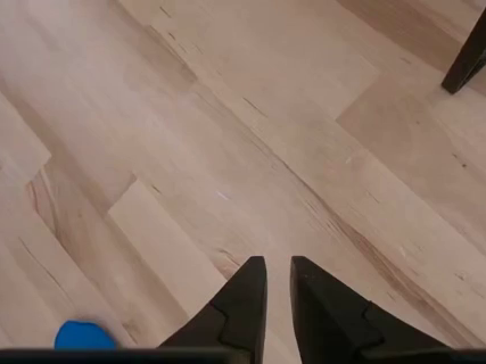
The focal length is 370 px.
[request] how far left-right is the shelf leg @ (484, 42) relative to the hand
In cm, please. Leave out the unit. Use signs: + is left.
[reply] -11
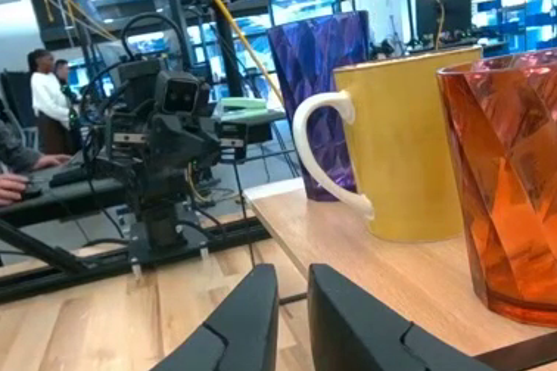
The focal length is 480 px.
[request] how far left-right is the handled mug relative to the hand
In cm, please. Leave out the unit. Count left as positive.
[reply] -8
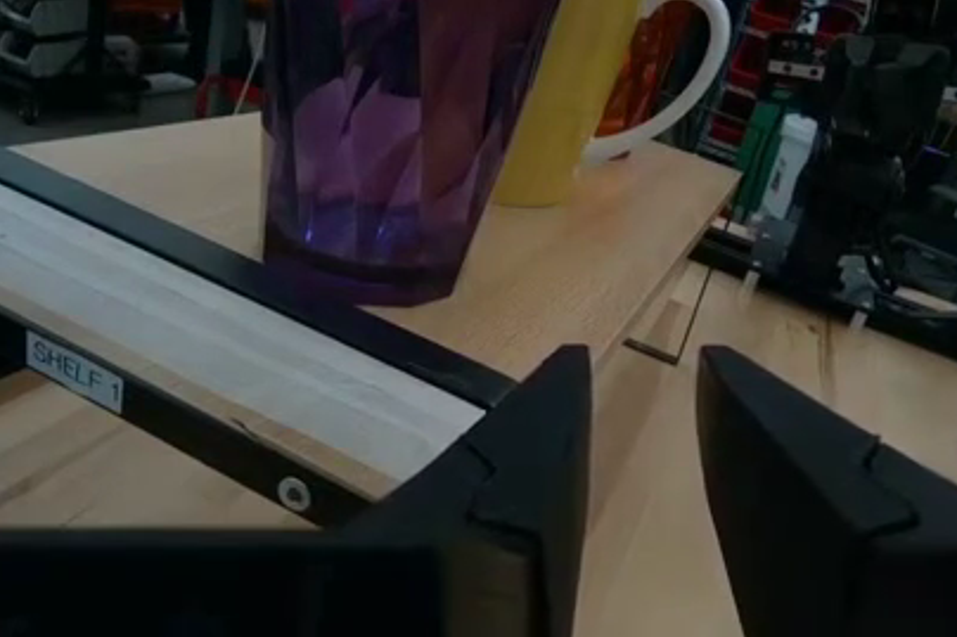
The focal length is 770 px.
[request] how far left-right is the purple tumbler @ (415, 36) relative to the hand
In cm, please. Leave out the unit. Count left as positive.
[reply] +5
